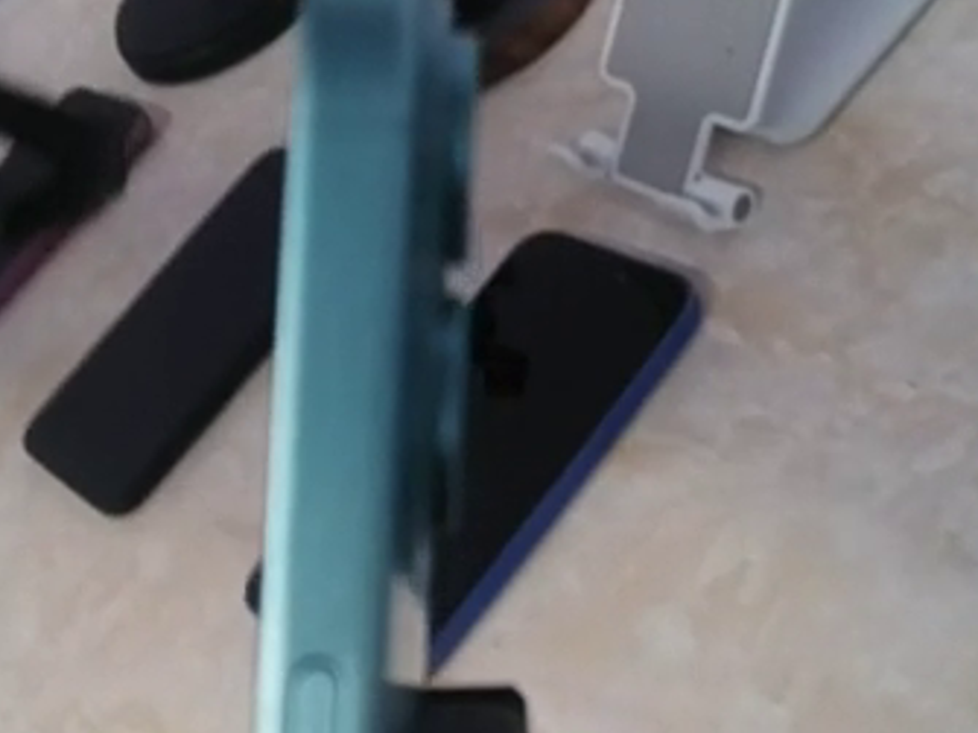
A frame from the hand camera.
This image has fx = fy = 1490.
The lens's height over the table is thirty-one centimetres.
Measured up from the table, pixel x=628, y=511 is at zero centimetres.
